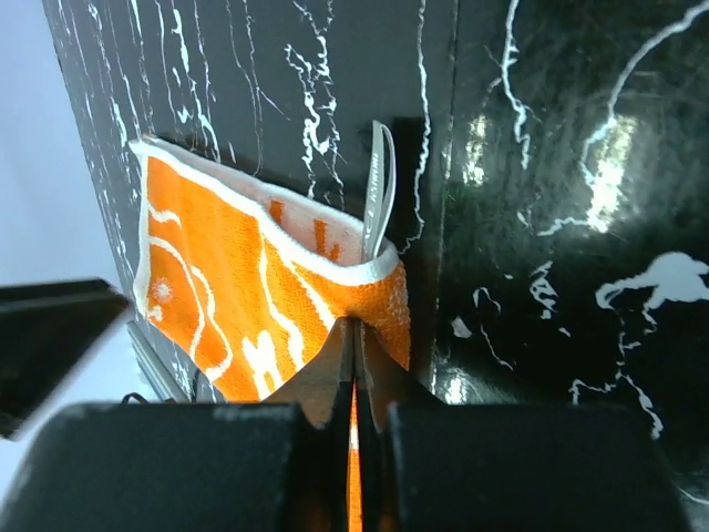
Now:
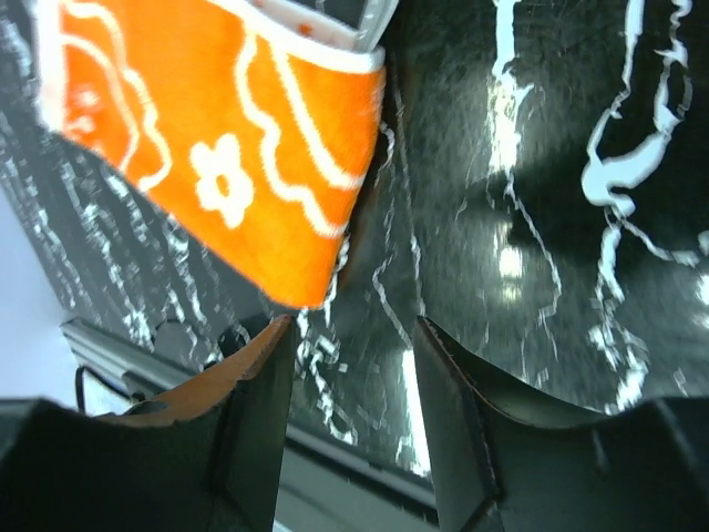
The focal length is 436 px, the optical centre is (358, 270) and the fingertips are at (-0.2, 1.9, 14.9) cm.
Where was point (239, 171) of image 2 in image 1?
[277, 371]
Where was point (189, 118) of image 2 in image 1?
[236, 311]
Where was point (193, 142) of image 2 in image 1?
[242, 336]
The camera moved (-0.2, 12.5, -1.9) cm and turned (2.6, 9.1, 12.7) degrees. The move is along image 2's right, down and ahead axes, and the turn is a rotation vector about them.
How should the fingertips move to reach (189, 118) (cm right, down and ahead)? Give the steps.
Same point in image 1: (236, 311)
Lens distortion: small
Corrected for the turn = (236, 311) rotated by (-2.6, -9.1, -12.7) degrees = (172, 369)
Parallax in y = 369 - 118 = 251 px
Pixels from centre = 369 - 270 = 99 px
Depth = (focal length · move down - pixels from centre · move ahead) / parallax = (436 · 12.5 - 99 · (-1.9)) / 251 = (5450 - (-188.1)) / 251 = 5638.1 / 251 = 22.5 cm
Right of the camera ≈ -8.8 cm
Down from the camera ≈ -8.0 cm
From the fingertips = (right, down, depth) - fingertips = (-8.8, -8.0, 22.5) - (-0.2, 1.9, 14.9) = (-8.6, -9.9, 7.6) cm
Is that point where the fingertips would close? no
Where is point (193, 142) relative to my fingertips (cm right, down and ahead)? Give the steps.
Same point in image 1: (242, 336)
Lens distortion: small
Corrected for the turn = (242, 336) rotated by (-2.6, -9.1, -12.7) degrees = (184, 394)
Parallax in y = 394 - 142 = 252 px
Pixels from centre = 394 - 270 = 124 px
Depth = (focal length · move down - pixels from centre · move ahead) / parallax = (436 · 12.5 - 124 · (-1.9)) / 252 = (5450 - (-235.6)) / 252 = 5685.6 / 252 = 22.6 cm
Right of the camera ≈ -8.7 cm
Down from the camera ≈ -6.7 cm
From the fingertips = (right, down, depth) - fingertips = (-8.7, -6.7, 22.6) - (-0.2, 1.9, 14.9) = (-8.5, -8.6, 7.7) cm
Is that point where the fingertips would close? no
